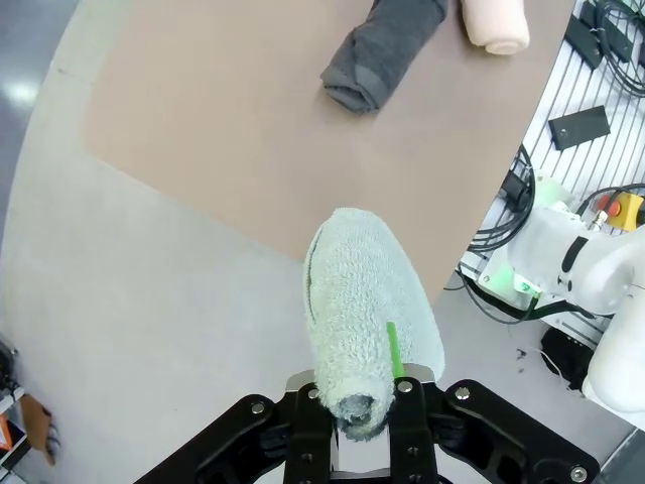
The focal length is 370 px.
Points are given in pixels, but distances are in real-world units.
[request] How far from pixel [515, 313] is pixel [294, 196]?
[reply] 0.49 m.
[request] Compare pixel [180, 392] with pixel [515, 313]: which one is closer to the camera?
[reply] Pixel [515, 313].
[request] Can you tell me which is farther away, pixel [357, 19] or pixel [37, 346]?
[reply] Pixel [37, 346].
